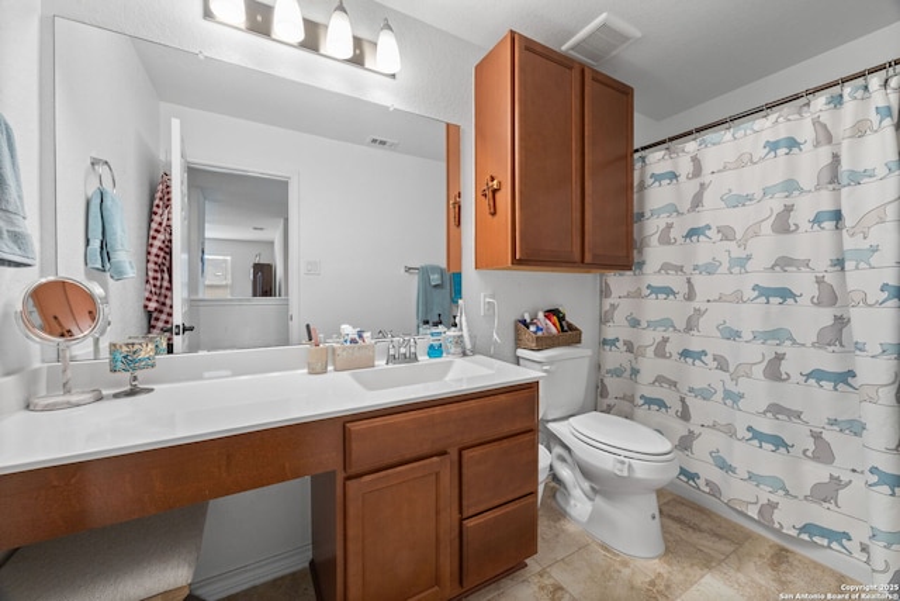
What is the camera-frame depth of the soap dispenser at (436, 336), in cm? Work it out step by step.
Edge pixels: (437, 314), (437, 358)
Real span across the view: about 20.5 cm
Span in pixels = 358 - 314 = 44 px
Focal length: about 350 px
Depth = focal length * real span / span in pixels = 350 * 20.5 / 44 = 163.1 cm
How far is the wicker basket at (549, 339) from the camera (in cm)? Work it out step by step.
Edge pixels: (514, 335), (582, 335)
Real span across the view: about 36.4 cm
Span in pixels = 582 - 514 = 68 px
Depth = focal length * real span / span in pixels = 350 * 36.4 / 68 = 187.4 cm
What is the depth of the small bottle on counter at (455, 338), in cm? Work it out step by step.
Edge pixels: (455, 323), (455, 356)
Real span across the view: about 15.8 cm
Span in pixels = 356 - 323 = 33 px
Depth = focal length * real span / span in pixels = 350 * 15.8 / 33 = 167.6 cm
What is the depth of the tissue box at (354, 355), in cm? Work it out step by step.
Edge pixels: (332, 358), (375, 355)
Real span across the view: about 17.3 cm
Span in pixels = sqrt((375 - 332)^2 + (358 - 355)^2) = 43 px
Depth = focal length * real span / span in pixels = 350 * 17.3 / 43 = 140.8 cm
